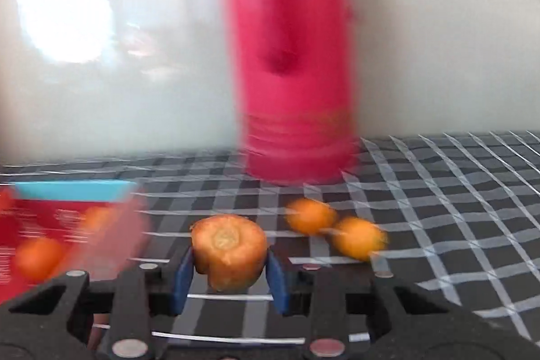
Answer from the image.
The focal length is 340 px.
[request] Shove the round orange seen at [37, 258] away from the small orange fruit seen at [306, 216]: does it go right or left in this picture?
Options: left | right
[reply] left
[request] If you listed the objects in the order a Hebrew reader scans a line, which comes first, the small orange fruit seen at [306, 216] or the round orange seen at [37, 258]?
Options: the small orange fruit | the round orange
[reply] the small orange fruit
